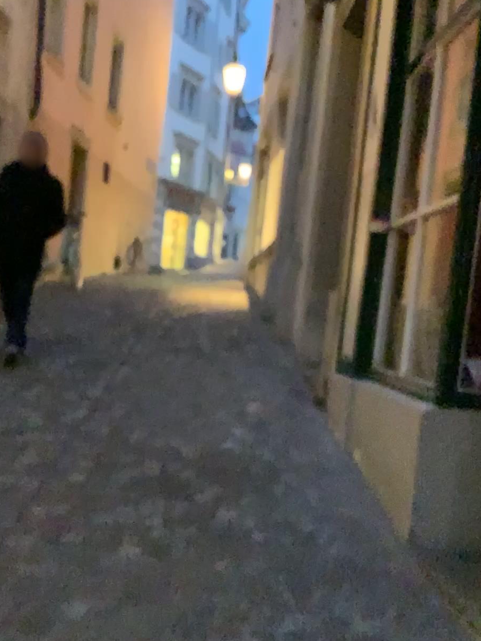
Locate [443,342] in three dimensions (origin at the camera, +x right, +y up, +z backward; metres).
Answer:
(0.83, -0.09, -3.58)

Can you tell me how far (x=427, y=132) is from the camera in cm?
430

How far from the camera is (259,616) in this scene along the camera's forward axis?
2.59 m

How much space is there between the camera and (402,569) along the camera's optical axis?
306 centimetres

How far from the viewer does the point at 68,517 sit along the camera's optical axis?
330cm

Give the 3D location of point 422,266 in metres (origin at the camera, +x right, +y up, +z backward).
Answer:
(0.92, 0.27, -4.41)

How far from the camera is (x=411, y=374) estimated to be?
3.85 meters

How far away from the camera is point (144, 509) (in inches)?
136

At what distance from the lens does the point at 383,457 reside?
378 centimetres

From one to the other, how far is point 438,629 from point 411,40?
2.88 m

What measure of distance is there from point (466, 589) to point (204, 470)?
151 cm

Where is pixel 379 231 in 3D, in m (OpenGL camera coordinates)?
(0.71, 0.46, -4.49)

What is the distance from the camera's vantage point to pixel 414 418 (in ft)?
11.4

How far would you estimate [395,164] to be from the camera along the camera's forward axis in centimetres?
443
